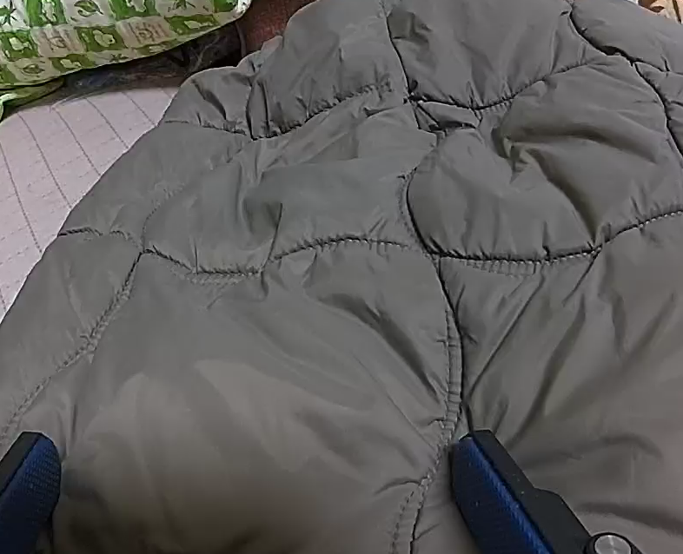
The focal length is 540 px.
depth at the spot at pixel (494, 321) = 5.0 inches
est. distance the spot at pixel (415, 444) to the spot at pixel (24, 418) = 3.7 inches
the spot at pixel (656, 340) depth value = 4.3 inches
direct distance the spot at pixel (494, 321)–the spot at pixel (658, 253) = 1.9 inches
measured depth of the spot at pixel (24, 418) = 4.4 inches
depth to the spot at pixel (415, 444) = 4.3 inches
